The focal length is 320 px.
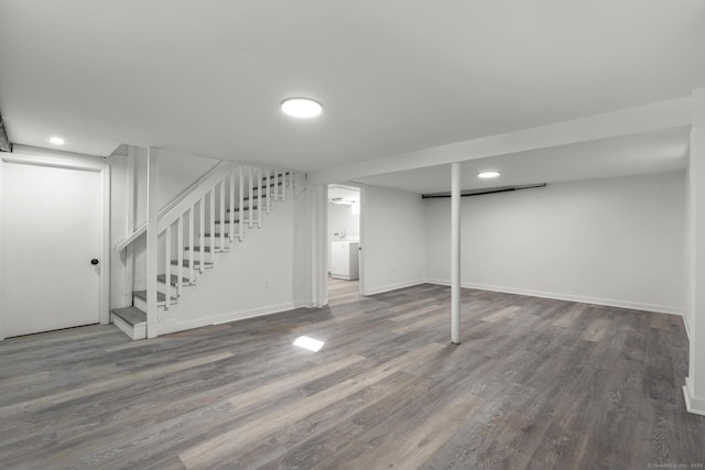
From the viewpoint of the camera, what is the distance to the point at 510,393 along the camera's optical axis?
260 centimetres

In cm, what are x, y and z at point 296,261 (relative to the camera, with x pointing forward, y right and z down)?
(560, -97, 46)

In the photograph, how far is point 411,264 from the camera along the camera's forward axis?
787 cm

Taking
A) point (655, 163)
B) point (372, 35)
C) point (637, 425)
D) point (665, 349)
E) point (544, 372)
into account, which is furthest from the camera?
point (655, 163)

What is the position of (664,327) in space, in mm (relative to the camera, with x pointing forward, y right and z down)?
(4391, 4250, 1259)

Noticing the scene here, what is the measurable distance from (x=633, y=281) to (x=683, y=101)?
4.06 m

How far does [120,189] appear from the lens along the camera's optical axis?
15.4 feet

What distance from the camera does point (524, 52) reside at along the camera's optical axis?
190 cm

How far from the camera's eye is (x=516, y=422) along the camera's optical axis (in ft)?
7.23

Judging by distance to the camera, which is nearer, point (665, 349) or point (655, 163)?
point (665, 349)

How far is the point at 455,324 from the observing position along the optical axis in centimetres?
379

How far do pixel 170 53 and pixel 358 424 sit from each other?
2.61m

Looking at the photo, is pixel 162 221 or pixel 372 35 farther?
pixel 162 221

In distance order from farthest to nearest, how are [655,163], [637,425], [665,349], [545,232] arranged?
[545,232] → [655,163] → [665,349] → [637,425]

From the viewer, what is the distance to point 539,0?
148 cm

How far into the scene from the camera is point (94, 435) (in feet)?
6.70

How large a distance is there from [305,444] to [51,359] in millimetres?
3052

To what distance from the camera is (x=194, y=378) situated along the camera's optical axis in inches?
112

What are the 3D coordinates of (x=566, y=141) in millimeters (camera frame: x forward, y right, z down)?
(3061, 2033, -888)

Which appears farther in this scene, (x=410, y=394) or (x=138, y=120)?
(x=138, y=120)

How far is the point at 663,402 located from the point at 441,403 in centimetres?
171

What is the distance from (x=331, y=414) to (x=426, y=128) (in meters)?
2.71

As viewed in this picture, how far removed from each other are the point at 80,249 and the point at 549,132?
231 inches
